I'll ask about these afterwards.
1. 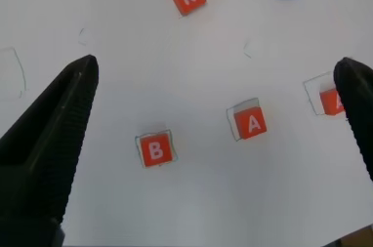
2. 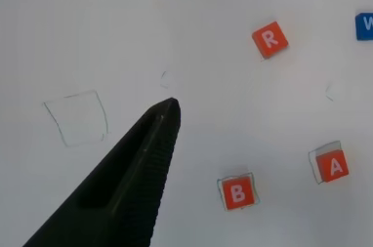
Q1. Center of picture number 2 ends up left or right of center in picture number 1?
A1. left

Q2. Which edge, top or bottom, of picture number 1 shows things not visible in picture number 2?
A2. bottom

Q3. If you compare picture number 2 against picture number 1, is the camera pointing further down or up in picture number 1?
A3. down

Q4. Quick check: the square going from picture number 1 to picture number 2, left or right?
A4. right

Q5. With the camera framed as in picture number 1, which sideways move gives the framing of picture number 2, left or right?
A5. left

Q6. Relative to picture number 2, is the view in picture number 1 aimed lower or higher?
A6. lower

